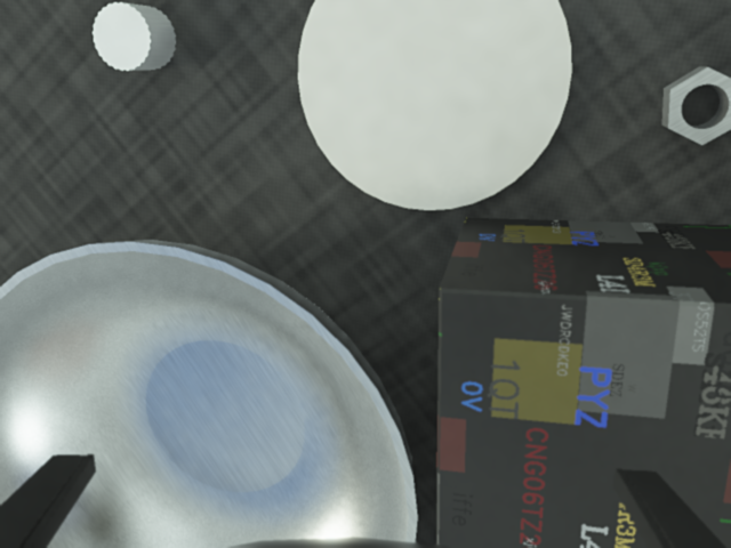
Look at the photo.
Let me know the depth of the coaster at (434, 93). Give it in m. Answer: Around 0.212 m
Tell me the distance from the camera to the nut at (677, 96). Give it in m. Answer: Around 0.191 m
What's the straight distance from the coaster at (434, 93) over to the nut at (677, 96)? Give it in m. Answer: Around 0.073 m
Not the pixel distance, the real one: how far is the cap at (134, 37) from point (498, 313)? Give it in m. Answer: Around 0.153 m
The box at (580, 379) or the cap at (134, 37), which one's closer? Answer: The box
Point (515, 256) closer than point (26, 77)? Answer: Yep
